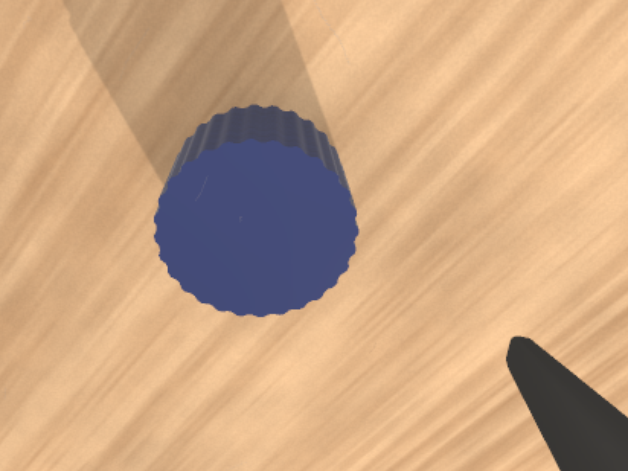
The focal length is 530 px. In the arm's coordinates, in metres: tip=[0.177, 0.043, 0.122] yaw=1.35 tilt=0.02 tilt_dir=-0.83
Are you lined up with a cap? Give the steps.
Cap: at (256, 214)
Spot straight below the gripper: (248, 249)
Gap right in the picture ≈ 0.002 m
Gap up in the picture ≈ 0.010 m
Picture right, in the arm's axes = (cos(yaw), sin(yaw)) = (cos(1.35), sin(1.35)) = (0.219, 0.976)
Picture up, in the arm's axes = (-sin(yaw), cos(yaw)) = (-0.976, 0.219)
Move = gap right × picture right + gap up × picture up = 0.002 × (0.219, 0.976) + 0.010 × (-0.976, 0.219) = (-0.009, 0.004) m
Target = tip + move = (0.177, 0.043) + (-0.009, 0.004) = (0.168, 0.047) m
Distance to move = √((-0.009)² + 0.004²) = 0.010 m
Lined up (within 0.02 m)? 0.010 < 0.02, so yes
